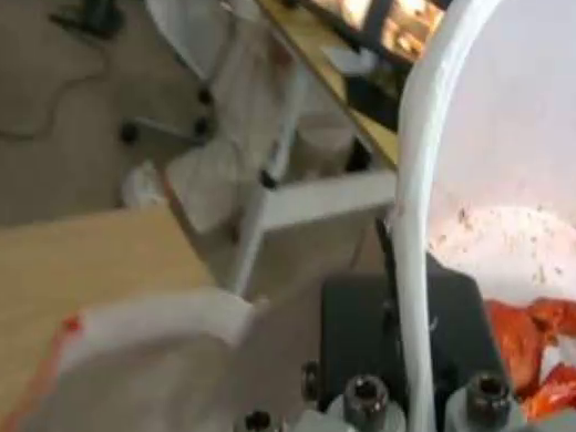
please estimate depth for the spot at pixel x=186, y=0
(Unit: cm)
~189.9 centimeters.
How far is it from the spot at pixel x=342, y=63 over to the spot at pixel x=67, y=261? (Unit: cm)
~91.7 centimeters.
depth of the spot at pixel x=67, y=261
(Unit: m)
~0.672 meters.
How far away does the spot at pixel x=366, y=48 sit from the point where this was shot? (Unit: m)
~1.274 meters.
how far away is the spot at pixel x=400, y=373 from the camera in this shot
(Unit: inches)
~4.1 inches.
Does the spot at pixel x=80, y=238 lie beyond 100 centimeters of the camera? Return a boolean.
False
